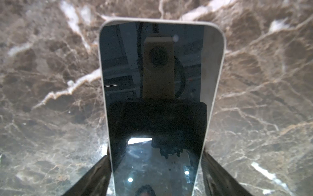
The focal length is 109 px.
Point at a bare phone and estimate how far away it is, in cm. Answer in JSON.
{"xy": [155, 85], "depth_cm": 7.4}
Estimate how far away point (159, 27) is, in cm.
6.5
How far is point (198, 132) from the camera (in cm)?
8.5
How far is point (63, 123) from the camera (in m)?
0.086
